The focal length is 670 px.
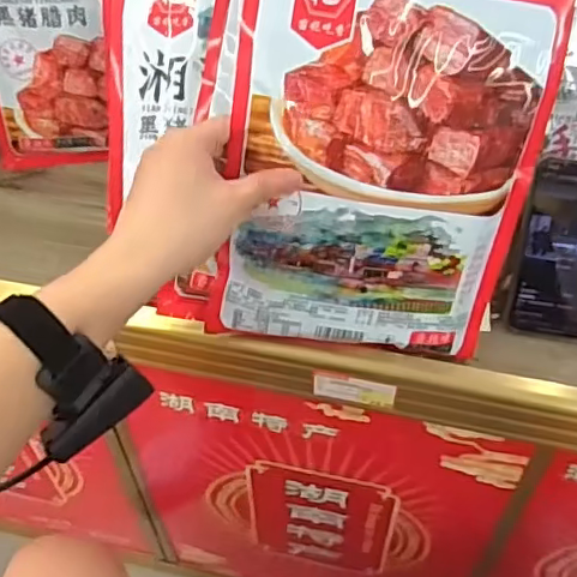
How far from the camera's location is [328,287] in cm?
51.1

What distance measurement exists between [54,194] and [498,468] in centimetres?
53.0

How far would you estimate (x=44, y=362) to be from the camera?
381mm

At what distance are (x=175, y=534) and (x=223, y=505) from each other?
312 mm

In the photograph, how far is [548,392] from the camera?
22.36 inches

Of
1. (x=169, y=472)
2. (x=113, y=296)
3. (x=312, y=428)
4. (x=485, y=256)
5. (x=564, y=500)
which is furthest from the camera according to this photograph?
(x=169, y=472)

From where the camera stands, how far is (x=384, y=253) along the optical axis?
49.3 cm

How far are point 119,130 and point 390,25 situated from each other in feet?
0.846

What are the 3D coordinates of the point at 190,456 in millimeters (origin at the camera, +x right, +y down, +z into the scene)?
(-162, 274, 1160)

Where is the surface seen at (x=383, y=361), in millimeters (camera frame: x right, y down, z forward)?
(78, 59, 561)

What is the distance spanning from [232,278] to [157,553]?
0.721 meters

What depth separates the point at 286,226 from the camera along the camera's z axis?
485 mm

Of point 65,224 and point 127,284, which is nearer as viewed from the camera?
point 127,284

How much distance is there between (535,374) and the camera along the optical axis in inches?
22.38

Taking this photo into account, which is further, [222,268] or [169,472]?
[169,472]

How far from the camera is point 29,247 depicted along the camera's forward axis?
0.667 m

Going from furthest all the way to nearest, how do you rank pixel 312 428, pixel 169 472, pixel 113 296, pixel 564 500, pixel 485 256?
pixel 169 472 → pixel 564 500 → pixel 312 428 → pixel 485 256 → pixel 113 296

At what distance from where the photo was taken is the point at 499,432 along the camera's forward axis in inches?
23.96

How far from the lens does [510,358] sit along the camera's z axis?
576 millimetres

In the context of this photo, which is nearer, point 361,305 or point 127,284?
point 127,284

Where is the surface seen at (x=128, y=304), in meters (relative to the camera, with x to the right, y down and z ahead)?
(-0.095, 0.008, 0.410)

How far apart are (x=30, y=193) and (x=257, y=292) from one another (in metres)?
0.341

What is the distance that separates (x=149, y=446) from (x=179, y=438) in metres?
0.053
